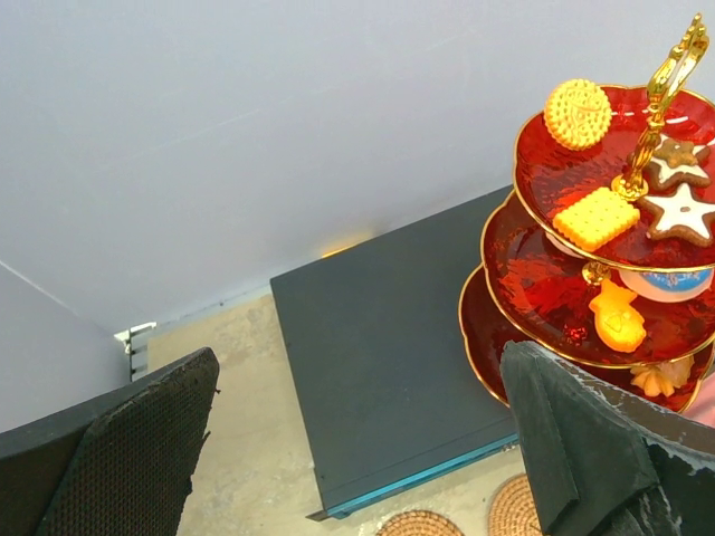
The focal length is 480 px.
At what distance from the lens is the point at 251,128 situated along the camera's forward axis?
510 mm

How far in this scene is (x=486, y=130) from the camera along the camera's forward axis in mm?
593

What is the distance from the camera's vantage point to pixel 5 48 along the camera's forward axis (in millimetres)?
400

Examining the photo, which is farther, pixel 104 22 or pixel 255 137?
pixel 255 137

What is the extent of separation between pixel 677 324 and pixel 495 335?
0.174 m

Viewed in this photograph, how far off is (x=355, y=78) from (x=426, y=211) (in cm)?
23.4

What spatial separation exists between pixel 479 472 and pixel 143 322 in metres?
0.492

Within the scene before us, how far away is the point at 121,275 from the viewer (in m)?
0.615

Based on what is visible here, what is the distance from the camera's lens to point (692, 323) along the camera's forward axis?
1.119 feet

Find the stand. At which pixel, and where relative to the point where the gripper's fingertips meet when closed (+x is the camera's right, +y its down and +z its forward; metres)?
(537, 290), offset (0.146, -0.008, 0.238)

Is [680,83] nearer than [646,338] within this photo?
Yes

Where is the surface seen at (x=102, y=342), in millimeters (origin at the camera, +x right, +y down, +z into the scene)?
(-340, 99, 663)

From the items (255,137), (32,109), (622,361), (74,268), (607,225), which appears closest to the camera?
(607,225)

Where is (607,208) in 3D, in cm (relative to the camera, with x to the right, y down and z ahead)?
(15.6, -3.8, 28.9)

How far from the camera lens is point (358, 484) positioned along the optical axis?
459mm

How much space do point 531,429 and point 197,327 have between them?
1.959 ft

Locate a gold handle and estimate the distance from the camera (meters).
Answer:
[671,67], 0.223 meters

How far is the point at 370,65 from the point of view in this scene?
0.489 meters

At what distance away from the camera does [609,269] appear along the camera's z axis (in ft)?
1.266
